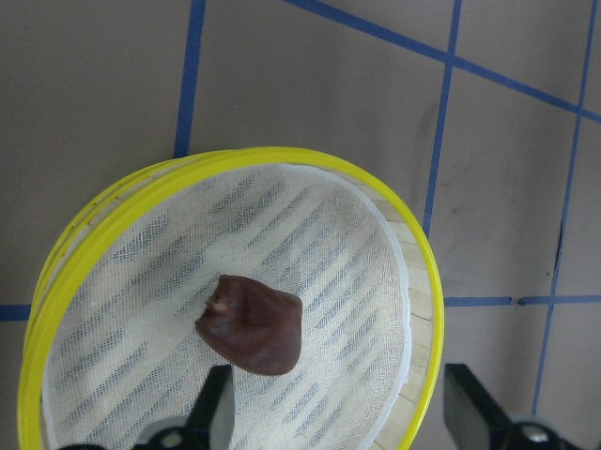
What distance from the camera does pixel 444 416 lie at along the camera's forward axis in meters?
0.150

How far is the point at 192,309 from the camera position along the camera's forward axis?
0.224 meters

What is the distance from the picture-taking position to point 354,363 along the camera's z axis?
0.280 meters

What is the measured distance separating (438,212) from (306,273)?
0.217 metres

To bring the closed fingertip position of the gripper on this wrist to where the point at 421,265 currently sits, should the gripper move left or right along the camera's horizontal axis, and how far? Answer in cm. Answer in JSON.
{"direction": "right", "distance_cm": 5.8}

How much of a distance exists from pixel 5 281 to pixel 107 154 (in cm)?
9.5

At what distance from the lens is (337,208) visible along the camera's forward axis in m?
0.259

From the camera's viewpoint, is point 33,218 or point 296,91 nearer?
point 33,218

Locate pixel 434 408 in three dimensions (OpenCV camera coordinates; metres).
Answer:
(0.136, 0.193, 0.455)

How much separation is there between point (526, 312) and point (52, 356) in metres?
0.502

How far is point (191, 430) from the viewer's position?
110 millimetres

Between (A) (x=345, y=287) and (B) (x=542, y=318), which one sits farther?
(B) (x=542, y=318)

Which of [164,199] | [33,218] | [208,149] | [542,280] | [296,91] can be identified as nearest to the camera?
[164,199]

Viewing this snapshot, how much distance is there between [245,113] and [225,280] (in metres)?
0.141

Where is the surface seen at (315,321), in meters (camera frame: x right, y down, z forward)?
(0.007, 0.059, 0.263)

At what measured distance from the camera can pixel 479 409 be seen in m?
0.119

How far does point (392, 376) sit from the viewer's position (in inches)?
11.33

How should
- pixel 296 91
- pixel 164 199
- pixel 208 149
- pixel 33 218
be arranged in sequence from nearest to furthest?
pixel 164 199 → pixel 33 218 → pixel 208 149 → pixel 296 91

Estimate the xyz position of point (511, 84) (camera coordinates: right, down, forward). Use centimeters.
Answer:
(21.9, -14.8, 46.0)

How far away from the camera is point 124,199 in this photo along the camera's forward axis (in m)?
0.193

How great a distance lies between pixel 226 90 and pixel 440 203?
23.5 centimetres

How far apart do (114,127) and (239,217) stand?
0.113 meters

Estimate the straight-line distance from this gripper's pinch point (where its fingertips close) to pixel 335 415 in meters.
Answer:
0.132

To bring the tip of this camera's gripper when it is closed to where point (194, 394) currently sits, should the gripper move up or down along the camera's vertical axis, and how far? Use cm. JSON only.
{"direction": "down", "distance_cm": 3.1}

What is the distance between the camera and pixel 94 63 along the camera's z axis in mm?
264

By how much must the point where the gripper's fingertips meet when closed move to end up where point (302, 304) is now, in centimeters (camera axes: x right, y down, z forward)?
(-1.3, -1.1, 9.7)

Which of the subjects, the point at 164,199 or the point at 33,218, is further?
the point at 33,218
